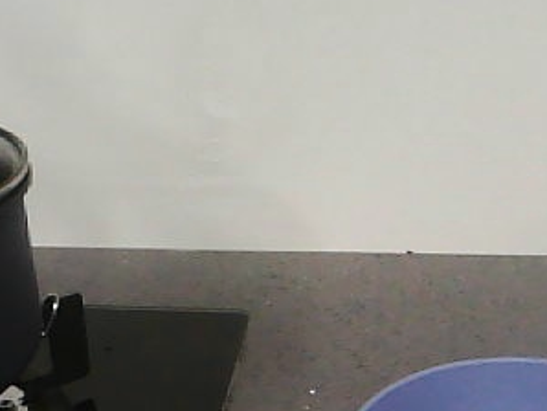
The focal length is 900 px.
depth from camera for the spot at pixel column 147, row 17 ~23.5 inches
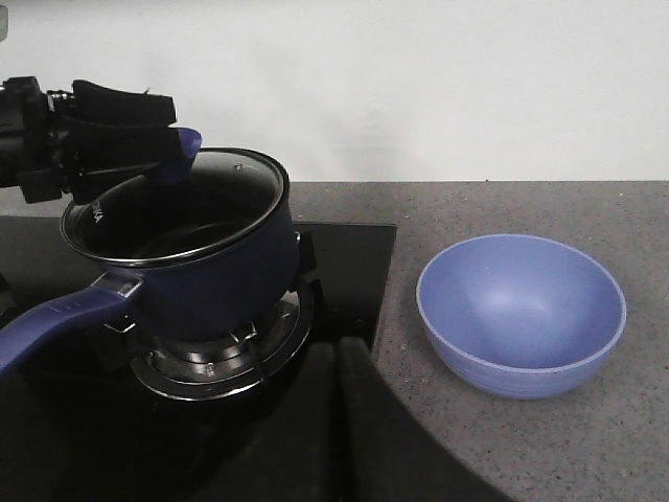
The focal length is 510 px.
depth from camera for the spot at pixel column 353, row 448 ~2.9 inches
